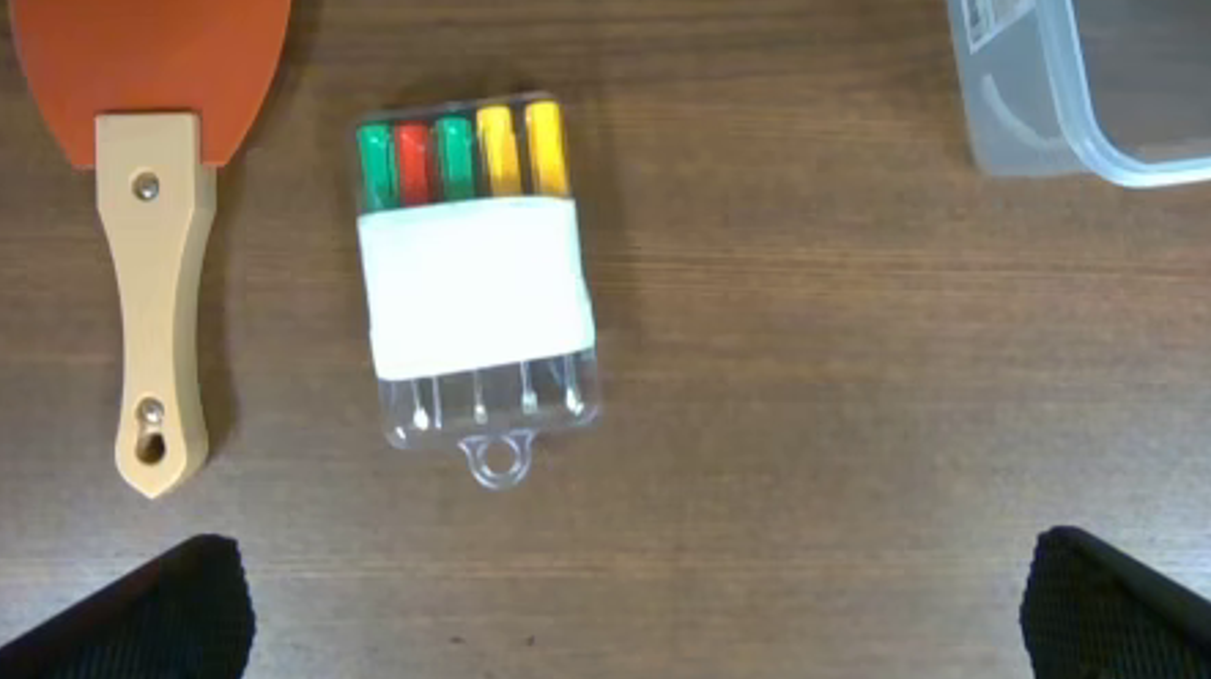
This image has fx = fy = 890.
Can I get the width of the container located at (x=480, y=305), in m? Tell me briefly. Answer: The physical width of the container located at (x=480, y=305) comes out to 0.069 metres.
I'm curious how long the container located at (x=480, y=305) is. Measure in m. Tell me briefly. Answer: The span of the container located at (x=480, y=305) along its longest direction is 0.133 metres.
